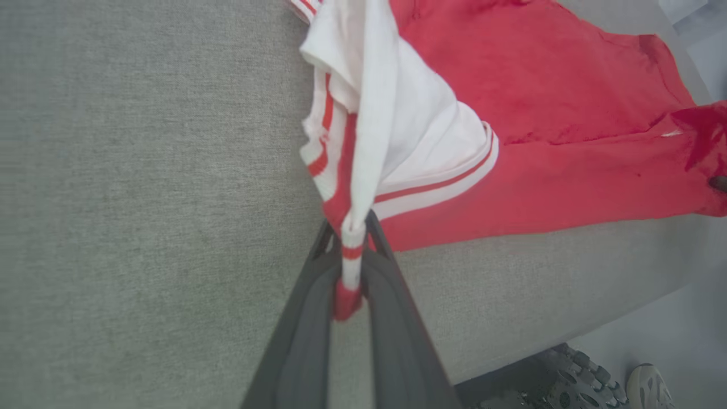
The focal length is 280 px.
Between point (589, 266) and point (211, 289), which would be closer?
point (211, 289)

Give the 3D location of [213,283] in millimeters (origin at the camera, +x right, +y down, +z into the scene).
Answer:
(-79, 48, 146)

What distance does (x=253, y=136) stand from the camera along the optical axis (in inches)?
6.53

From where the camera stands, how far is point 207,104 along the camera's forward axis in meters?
0.16

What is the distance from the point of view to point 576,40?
26.9cm

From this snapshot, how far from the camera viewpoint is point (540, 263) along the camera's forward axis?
22.3 cm

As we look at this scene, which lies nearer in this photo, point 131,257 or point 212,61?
point 131,257

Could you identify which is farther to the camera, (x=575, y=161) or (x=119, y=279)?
(x=575, y=161)

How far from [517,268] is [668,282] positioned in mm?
225

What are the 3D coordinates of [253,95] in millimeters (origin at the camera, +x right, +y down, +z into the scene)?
(-67, -61, 172)

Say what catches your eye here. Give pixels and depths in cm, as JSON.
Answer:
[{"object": "shoe", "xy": [650, 387], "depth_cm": 64.7}]

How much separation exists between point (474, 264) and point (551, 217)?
0.08 m

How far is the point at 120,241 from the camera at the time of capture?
0.14 meters

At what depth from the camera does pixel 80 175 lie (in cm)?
13.7

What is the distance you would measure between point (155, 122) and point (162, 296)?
94 mm

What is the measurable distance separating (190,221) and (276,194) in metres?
0.05

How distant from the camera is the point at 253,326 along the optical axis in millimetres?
150

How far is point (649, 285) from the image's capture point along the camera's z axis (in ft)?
0.89
